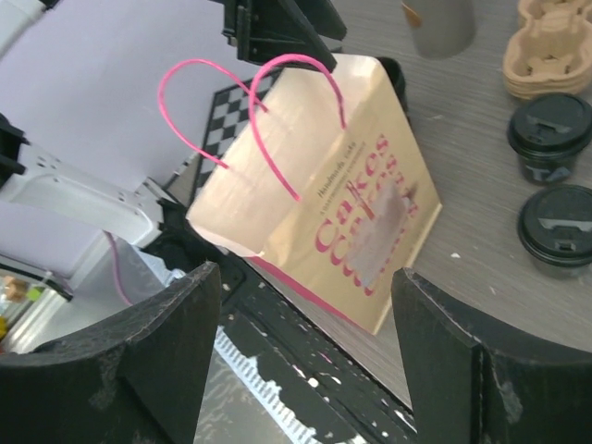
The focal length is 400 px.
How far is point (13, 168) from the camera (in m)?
0.420
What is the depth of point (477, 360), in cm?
7.4
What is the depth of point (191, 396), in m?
0.115
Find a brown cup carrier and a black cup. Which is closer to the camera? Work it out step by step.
Brown cup carrier: at (553, 45), depth ≈ 54.8 cm
Black cup: at (550, 131), depth ≈ 44.4 cm
Compare the depths: 44.4 < 54.8
Closer: black cup
